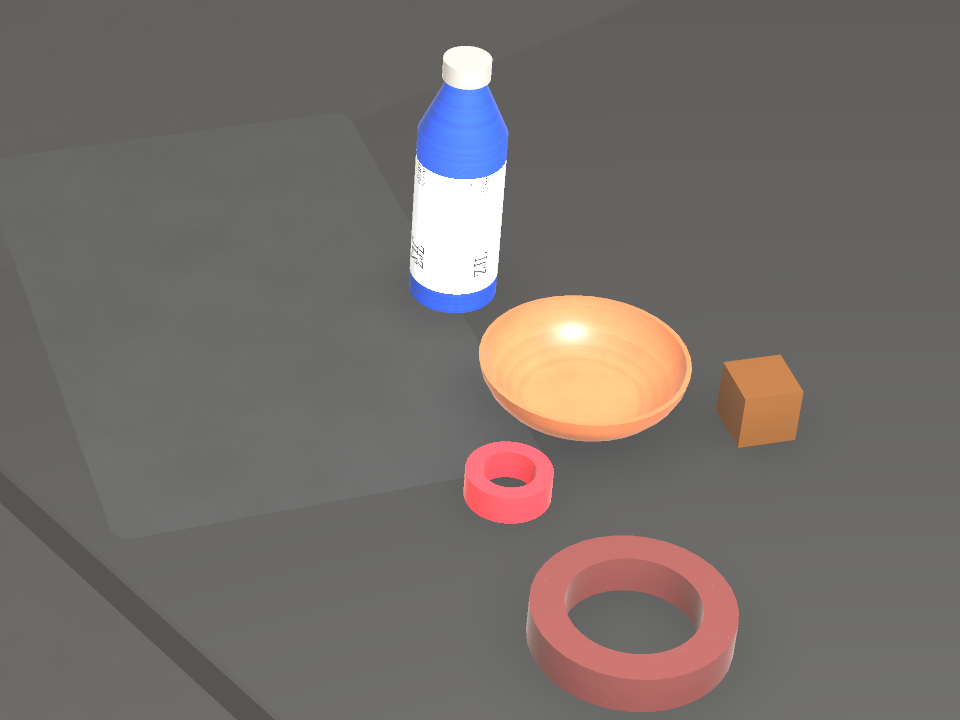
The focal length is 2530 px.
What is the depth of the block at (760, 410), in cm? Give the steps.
True size ≈ 5.2 cm
Endpoints: (753, 358), (765, 443)
Size in the image = √((765 - 753)² + (443 - 358)²) = 86 px
Distance = focal length × true size / size in the image = 2530 × 5.2 / 86 = 153.0 cm
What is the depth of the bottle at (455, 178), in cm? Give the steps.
True size ≈ 5.5 cm
Endpoints: (415, 176), (504, 182)
Size in the image = √((504 - 415)² + (182 - 176)²) = 89 px
Distance = focal length × true size / size in the image = 2530 × 5.5 / 89 = 156.3 cm
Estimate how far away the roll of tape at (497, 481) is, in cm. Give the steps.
True size ≈ 5.0 cm
Endpoints: (464, 478), (551, 486)
Size in the image = √((551 - 464)² + (486 - 478)²) = 87 px
Distance = focal length × true size / size in the image = 2530 × 5.0 / 87 = 145.4 cm
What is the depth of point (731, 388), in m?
1.53
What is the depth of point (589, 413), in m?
1.54
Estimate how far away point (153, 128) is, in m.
3.09
